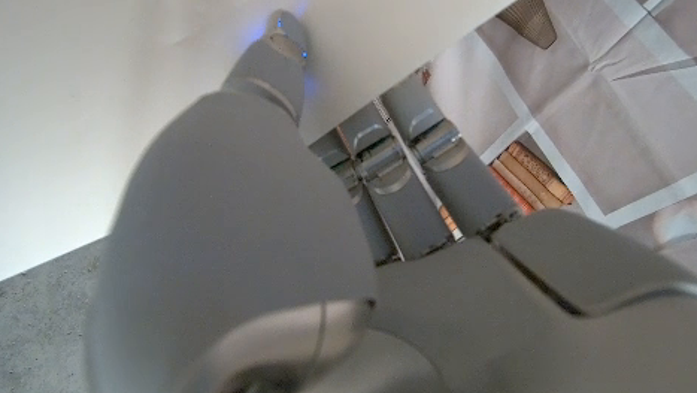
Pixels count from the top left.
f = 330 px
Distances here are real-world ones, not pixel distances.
pixel 669,215 / pixel 685,168 distance:
51 mm
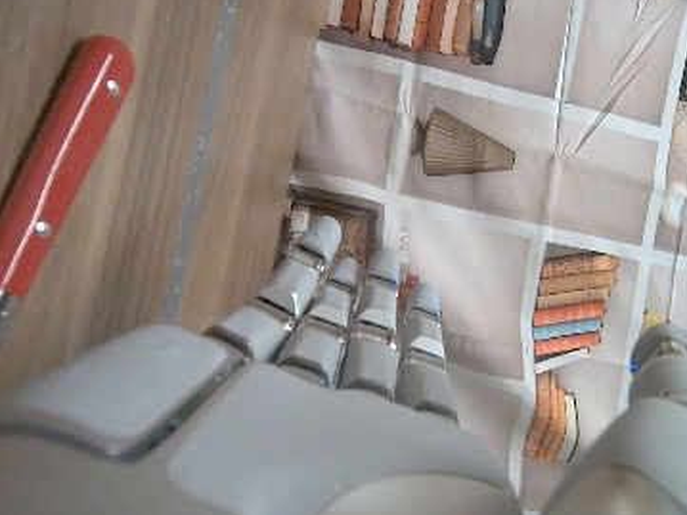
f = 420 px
pixel 242,108 / pixel 33,142 distance:
194 mm
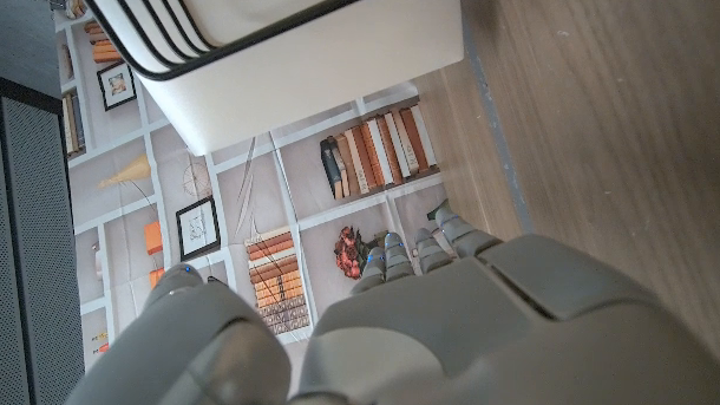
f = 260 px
pixel 332,287 / pixel 260,184 distance:
253 mm
